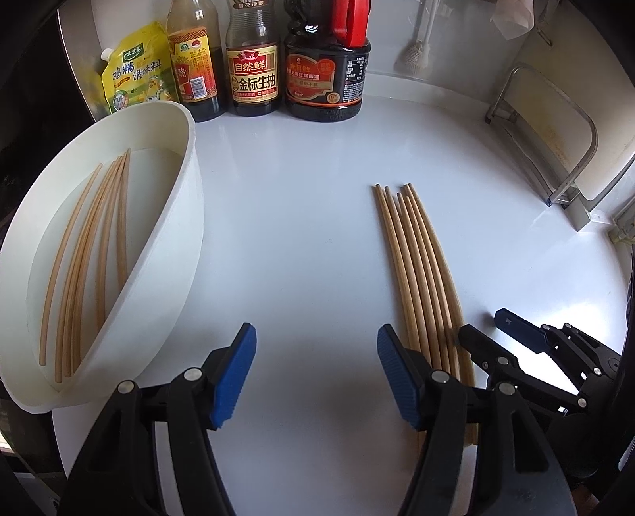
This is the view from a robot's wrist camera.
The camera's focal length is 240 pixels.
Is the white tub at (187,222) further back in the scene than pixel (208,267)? nope
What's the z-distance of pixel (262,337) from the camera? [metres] It's roughly 0.152 metres from the lens.
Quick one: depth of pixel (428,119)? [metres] The camera is 0.291 metres from pixel (428,119).
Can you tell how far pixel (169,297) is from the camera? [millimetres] I'd say 117 millimetres.
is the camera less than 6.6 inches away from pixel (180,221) yep
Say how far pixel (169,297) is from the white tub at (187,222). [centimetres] Somewhere around 4.3 centimetres.
